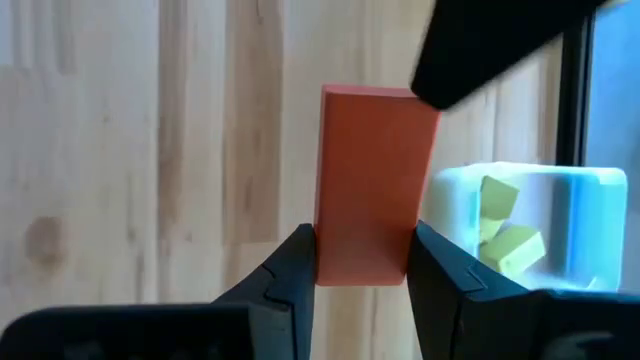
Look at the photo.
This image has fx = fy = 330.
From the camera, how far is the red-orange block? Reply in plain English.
Roughly 8.2 cm from the viewpoint.
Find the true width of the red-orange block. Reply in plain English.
Best guess: 2.9 cm.
